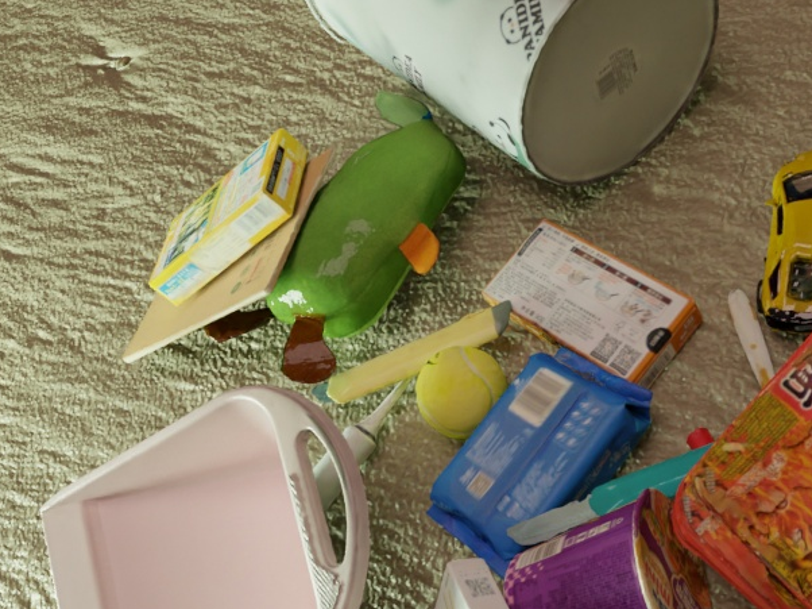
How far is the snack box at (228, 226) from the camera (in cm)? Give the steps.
Endpoints: (150, 288), (306, 153)
Real size ≈ 16.1 cm
Size in pixels = √((306 − 150)² + (288 − 153)²) = 206 px
Focal length ≈ 1240 px
Distance = focal length × real size ÷ size in pixels = 1240 × 16.1 ÷ 206 = 96.9 cm
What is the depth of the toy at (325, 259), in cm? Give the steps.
Endpoints: (450, 139), (280, 368)
Real size ≈ 21.8 cm
Size in pixels = √((450 − 280)² + (368 − 139)²) = 285 px
Distance = focal length × real size ÷ size in pixels = 1240 × 21.8 ÷ 285 = 94.8 cm
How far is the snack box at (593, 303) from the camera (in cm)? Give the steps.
Endpoints: (510, 257), (680, 350)
Real size ≈ 13.9 cm
Size in pixels = √((680 − 510)² + (350 − 257)²) = 194 px
Distance = focal length × real size ÷ size in pixels = 1240 × 13.9 ÷ 194 = 88.8 cm
